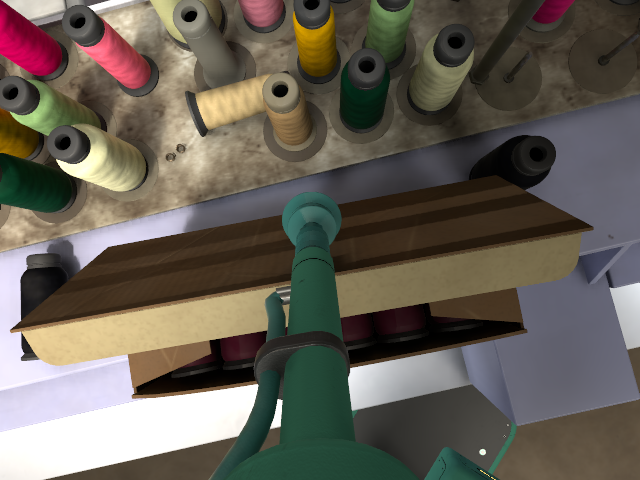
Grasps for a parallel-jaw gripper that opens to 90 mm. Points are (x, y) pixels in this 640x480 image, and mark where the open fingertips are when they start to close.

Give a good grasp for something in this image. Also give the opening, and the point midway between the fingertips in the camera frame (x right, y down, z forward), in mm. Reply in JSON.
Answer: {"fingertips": [[328, 82], [400, 88]], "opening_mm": 66, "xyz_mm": [41, -141, 381]}

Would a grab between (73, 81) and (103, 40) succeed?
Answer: No

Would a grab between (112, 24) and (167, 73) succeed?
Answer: No

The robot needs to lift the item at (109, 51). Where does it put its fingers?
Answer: [[83, 59], [115, 20]]

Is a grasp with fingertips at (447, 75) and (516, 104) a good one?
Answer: No

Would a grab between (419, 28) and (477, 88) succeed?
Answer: Yes

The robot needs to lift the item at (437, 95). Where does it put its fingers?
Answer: [[411, 47], [478, 78]]

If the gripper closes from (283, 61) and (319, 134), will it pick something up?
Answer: Yes

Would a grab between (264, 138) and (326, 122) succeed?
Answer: No

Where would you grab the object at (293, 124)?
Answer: [[256, 118], [316, 95]]

